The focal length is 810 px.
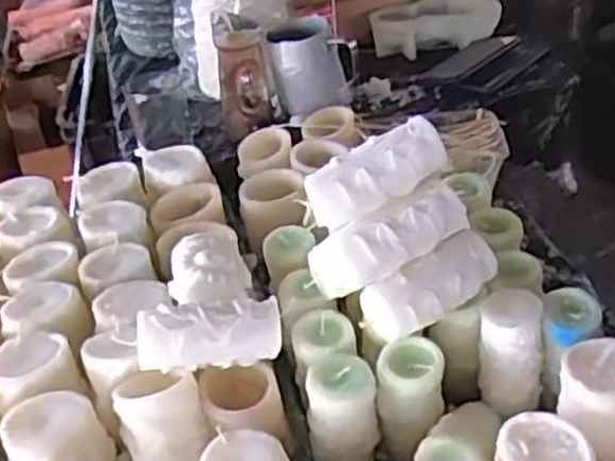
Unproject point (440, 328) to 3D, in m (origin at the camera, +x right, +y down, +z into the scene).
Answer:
(0.108, 0.080, 0.658)

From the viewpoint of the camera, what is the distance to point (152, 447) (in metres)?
0.602

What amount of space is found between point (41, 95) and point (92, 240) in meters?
1.391

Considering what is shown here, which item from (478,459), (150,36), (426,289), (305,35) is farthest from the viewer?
(150,36)

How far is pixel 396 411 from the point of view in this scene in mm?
633

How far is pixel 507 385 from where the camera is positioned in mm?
645

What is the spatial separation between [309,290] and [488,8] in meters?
0.647

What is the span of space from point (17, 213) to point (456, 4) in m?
0.708

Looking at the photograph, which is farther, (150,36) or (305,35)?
(150,36)

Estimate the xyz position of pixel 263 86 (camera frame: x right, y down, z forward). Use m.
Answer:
(-0.055, -0.180, 1.008)

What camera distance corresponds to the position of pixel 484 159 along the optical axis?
897 millimetres

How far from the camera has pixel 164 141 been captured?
3.288ft

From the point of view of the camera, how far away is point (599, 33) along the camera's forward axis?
2136 mm

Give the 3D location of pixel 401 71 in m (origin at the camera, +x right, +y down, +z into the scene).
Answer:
(0.129, -0.218, 1.107)

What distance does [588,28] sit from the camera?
2163 millimetres

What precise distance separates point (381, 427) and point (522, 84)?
1.862 feet

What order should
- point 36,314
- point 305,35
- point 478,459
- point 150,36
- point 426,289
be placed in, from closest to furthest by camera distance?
1. point 478,459
2. point 426,289
3. point 36,314
4. point 305,35
5. point 150,36

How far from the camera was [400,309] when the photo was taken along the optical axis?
2.044ft

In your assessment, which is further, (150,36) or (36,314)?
(150,36)

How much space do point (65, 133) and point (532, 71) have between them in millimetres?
887

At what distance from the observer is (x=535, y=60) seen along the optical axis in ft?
3.591

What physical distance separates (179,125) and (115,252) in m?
0.293
